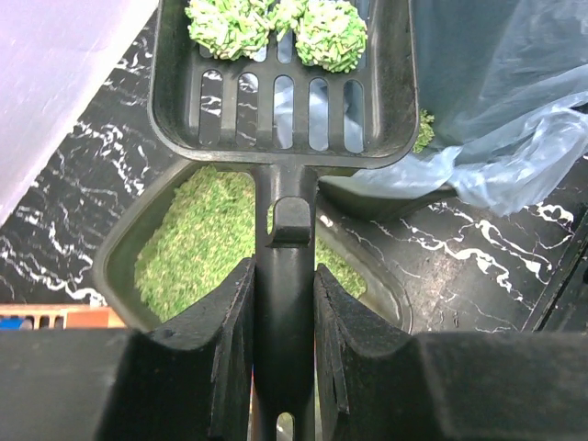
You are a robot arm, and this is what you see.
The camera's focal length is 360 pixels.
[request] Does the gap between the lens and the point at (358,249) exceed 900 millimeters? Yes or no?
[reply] No.
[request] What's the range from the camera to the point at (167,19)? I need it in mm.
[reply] Approximately 135 millimeters.
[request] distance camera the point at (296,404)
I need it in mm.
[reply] Approximately 120 millimeters.
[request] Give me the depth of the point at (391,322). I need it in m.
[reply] Approximately 0.392 meters.
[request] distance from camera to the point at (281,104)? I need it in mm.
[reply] Approximately 168 millimeters.
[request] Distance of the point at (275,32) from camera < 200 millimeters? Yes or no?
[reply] Yes.
